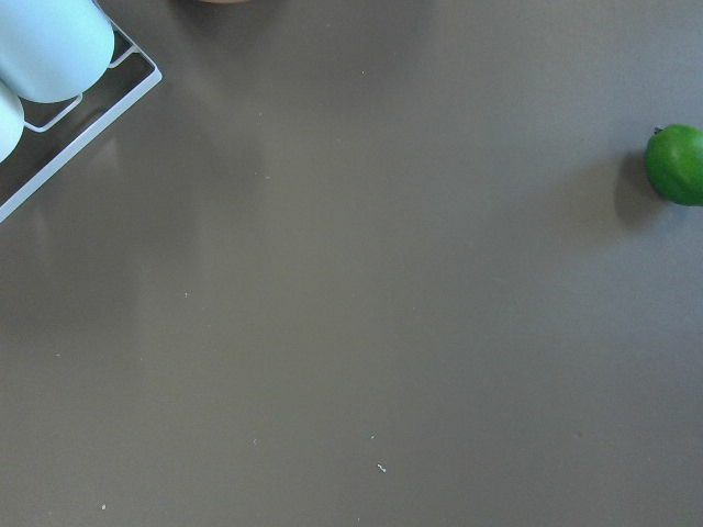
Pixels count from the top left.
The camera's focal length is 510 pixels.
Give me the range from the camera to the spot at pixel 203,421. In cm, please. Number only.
39
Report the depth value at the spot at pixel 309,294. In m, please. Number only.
0.40
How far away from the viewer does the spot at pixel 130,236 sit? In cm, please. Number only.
39
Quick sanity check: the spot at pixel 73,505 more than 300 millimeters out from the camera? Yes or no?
Yes.
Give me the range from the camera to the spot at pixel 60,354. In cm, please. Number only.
38
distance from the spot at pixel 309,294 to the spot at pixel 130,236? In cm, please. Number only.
14
